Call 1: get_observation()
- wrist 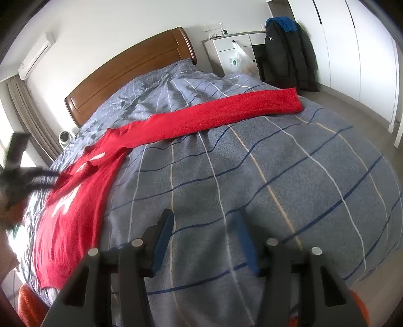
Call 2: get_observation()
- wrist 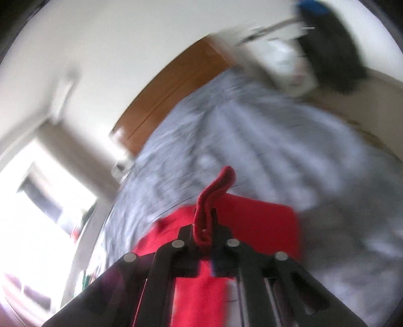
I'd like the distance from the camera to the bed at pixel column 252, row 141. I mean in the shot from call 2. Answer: 17.4 in from the camera.
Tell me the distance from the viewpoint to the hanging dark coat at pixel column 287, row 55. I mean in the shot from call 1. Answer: Its depth is about 40.7 in.
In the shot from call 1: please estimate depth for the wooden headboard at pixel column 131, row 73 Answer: Its depth is about 51.5 in.
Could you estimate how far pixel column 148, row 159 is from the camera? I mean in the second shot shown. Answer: About 52.8 in.
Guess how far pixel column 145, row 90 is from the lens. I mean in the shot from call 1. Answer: 42.2 in or so.
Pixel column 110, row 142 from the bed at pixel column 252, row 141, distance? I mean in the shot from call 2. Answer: It comes to 83.7 in.
